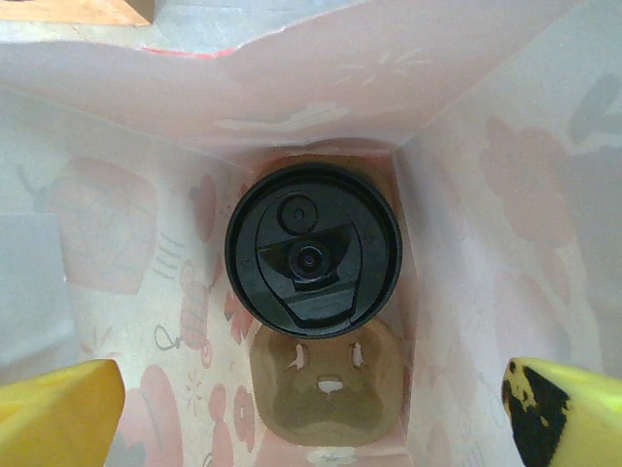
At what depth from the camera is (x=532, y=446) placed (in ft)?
0.27

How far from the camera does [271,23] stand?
1.024 feet

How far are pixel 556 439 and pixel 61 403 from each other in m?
0.10

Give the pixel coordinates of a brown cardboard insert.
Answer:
(326, 384)

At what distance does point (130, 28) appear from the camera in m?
0.33

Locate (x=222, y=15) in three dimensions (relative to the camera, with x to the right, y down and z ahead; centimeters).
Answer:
(-7.0, -18.4, 31.7)

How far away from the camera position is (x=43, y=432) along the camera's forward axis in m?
0.07

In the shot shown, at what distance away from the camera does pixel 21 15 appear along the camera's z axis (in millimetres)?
324

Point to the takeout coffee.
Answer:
[313,251]

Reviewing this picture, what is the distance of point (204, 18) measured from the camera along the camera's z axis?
319 mm

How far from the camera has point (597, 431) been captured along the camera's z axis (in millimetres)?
64

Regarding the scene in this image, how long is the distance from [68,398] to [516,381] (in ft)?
0.32

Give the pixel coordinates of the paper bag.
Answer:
(466,175)

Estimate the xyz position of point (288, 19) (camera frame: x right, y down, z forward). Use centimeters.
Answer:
(-1.5, -17.6, 31.1)

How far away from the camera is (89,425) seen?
0.08m
